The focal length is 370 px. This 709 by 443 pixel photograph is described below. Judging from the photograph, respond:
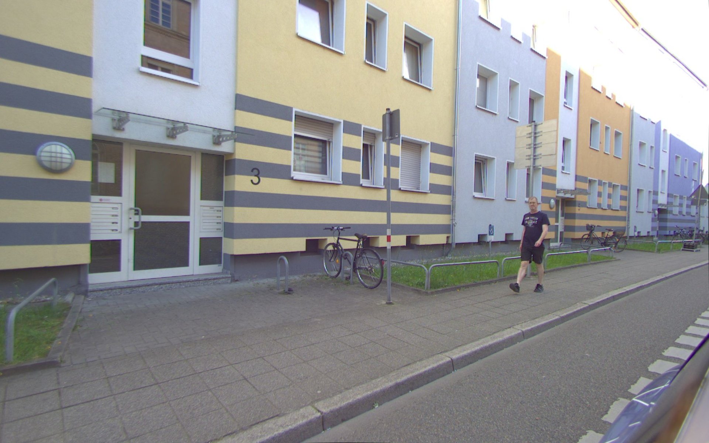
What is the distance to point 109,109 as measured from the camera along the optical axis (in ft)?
17.3

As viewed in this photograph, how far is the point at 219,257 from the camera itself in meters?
6.85

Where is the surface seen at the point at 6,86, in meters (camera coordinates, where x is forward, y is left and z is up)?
(4.54, 4.25, 1.55)

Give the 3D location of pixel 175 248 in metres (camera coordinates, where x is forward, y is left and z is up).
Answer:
(6.19, 2.95, -0.50)

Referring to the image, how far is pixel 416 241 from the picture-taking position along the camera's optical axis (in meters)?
10.2

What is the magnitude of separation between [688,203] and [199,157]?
3527 centimetres

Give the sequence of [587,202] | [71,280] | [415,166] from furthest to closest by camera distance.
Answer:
[587,202]
[415,166]
[71,280]

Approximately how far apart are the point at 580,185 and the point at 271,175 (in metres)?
15.3

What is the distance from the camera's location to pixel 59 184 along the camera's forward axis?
16.1 feet

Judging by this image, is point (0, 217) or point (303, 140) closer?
point (0, 217)

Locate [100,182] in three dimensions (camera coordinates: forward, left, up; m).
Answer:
(5.56, 3.78, 0.51)

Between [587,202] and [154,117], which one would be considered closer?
[154,117]

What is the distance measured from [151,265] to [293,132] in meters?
3.44

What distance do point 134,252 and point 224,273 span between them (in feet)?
4.79

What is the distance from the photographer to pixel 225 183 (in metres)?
6.85

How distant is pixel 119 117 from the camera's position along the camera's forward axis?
5283mm

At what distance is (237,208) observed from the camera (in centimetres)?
657

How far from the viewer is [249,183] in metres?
6.69

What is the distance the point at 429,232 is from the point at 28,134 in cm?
857

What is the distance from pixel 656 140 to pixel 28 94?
1175 inches

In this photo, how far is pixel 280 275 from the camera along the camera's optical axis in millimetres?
7308

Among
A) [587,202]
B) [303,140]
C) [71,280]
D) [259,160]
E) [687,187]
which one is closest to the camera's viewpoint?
[71,280]
